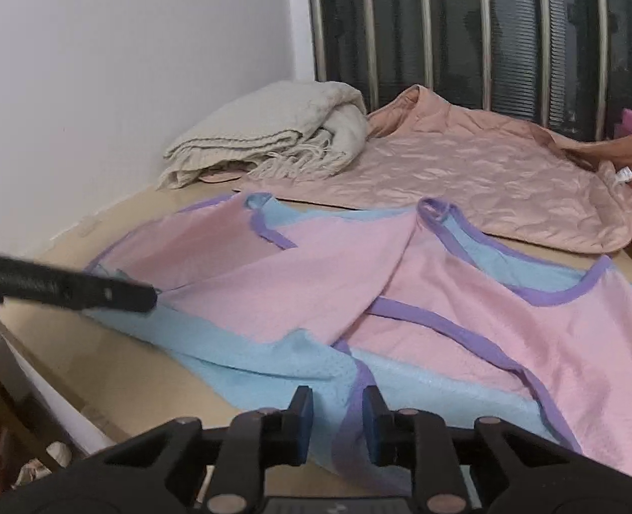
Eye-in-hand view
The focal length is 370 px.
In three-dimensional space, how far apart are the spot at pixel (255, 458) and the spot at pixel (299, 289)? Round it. About 0.19 m apart.
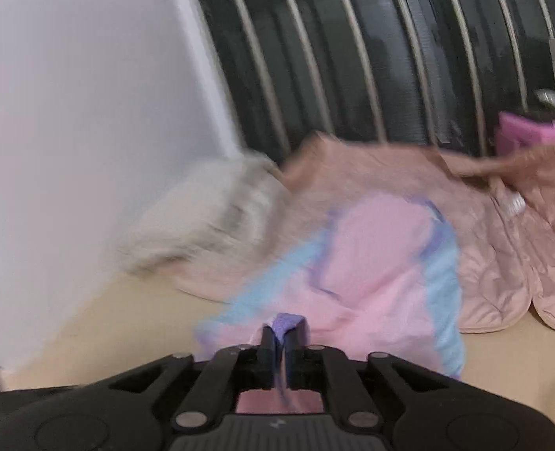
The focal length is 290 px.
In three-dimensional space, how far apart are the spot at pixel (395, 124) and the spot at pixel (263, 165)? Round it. About 0.36 m apart.
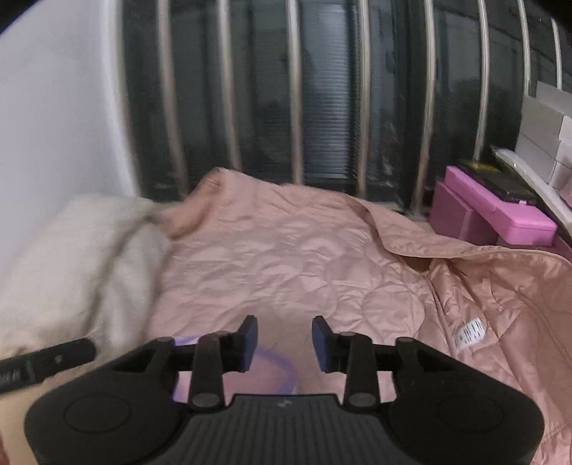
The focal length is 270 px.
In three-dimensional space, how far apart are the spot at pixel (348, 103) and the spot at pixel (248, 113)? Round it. About 0.20 m apart.
